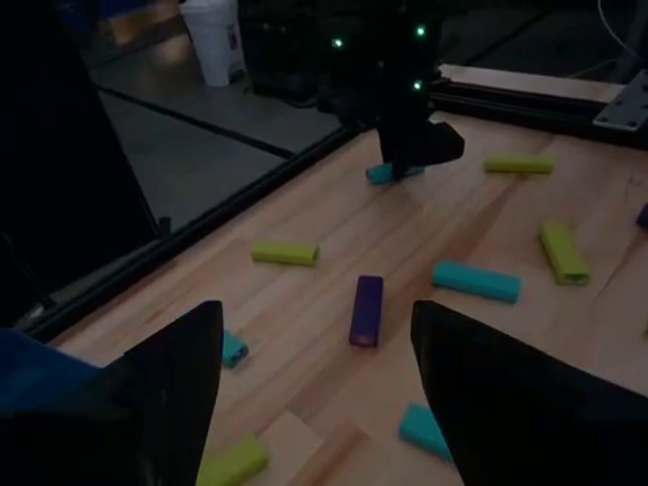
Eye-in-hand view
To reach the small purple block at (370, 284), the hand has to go right.
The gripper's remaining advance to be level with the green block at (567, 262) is 28 cm.
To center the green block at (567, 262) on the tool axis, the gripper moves 26 cm to the right and 10 cm down.
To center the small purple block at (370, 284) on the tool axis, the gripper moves 8 cm to the right and 13 cm down.
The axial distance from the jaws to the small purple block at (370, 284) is 30 cm.
